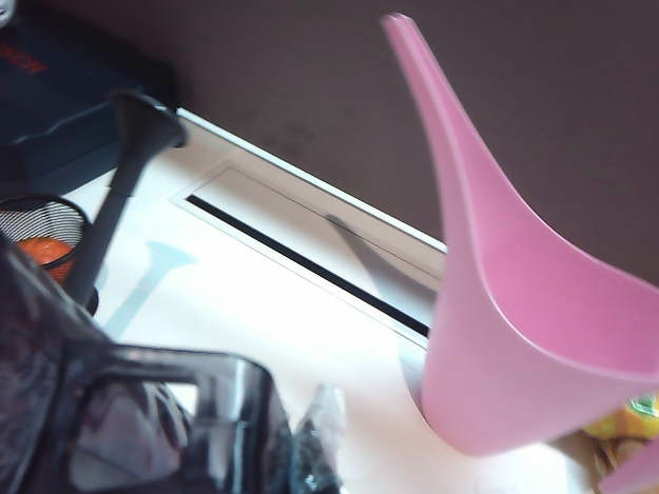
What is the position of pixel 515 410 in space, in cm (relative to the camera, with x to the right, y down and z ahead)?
(13.5, 11.8, 34.9)

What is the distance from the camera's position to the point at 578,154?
1.497 ft

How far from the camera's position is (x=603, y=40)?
0.392 m

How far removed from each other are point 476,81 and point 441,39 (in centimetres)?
5.3

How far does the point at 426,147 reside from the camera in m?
0.540

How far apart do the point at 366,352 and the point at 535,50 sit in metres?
0.325

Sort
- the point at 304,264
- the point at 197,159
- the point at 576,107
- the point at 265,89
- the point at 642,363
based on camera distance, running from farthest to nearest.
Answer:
the point at 197,159
the point at 265,89
the point at 304,264
the point at 576,107
the point at 642,363

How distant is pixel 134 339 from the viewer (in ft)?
1.469

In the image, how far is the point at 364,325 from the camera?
1.684ft

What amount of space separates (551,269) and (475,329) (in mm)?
89

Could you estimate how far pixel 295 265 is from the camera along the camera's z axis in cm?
55.5

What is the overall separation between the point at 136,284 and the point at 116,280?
0.020 m

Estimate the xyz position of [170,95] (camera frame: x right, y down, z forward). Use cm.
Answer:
(-21.3, -20.3, 64.6)

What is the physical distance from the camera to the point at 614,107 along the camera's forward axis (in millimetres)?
417

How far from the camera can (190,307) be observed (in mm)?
486

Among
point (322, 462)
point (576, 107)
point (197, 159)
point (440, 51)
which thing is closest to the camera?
point (322, 462)

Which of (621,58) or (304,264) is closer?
(621,58)

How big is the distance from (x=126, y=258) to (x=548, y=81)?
452mm

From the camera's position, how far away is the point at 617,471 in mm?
369

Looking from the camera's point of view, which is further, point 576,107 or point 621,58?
point 576,107

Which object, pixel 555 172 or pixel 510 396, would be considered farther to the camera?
pixel 555 172

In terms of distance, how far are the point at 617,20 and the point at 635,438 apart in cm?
36.2

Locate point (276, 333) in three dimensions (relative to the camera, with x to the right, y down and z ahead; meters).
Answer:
(-0.053, 0.087, 0.485)
